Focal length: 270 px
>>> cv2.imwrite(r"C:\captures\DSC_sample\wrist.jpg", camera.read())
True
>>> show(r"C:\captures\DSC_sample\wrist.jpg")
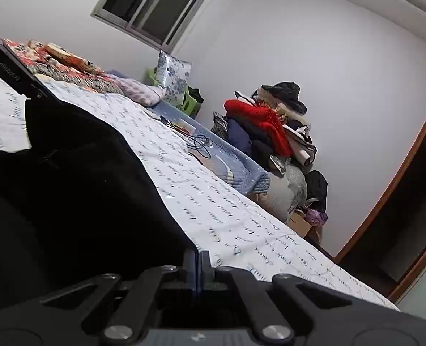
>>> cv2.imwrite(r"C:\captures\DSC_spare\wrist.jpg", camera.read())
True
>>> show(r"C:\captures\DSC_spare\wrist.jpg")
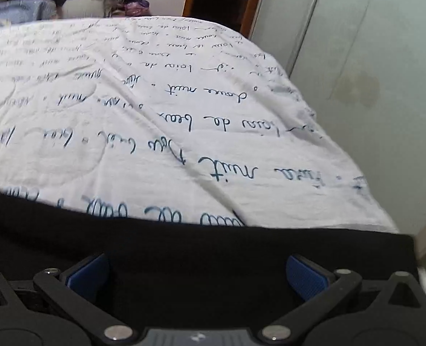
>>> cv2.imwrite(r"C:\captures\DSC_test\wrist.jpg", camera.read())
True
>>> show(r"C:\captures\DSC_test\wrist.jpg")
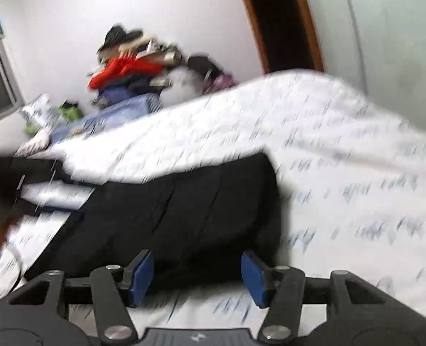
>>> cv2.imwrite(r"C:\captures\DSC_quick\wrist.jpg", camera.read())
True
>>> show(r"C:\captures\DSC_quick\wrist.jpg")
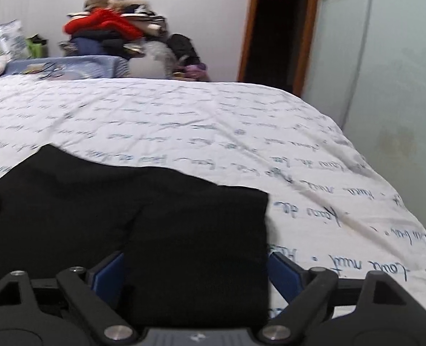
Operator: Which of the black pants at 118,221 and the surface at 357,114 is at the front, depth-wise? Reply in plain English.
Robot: Comparing the black pants at 118,221 with the surface at 357,114, the nearer to the camera is the black pants at 118,221.
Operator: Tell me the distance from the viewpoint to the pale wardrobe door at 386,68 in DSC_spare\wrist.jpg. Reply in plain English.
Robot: In camera coordinates, the pale wardrobe door at 386,68 in DSC_spare\wrist.jpg has a depth of 0.46 m.
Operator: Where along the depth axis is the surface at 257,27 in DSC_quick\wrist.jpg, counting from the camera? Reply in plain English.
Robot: From where the picture was taken, the surface at 257,27 in DSC_quick\wrist.jpg is about 2.77 m away.
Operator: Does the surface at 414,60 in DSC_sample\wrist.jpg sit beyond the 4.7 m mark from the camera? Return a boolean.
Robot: false
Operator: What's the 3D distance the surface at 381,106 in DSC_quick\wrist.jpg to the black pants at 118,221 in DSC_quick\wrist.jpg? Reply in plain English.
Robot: The estimated distance from the black pants at 118,221 in DSC_quick\wrist.jpg to the surface at 381,106 in DSC_quick\wrist.jpg is 0.85 m.
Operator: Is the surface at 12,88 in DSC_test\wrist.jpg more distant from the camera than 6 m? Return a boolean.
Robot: false
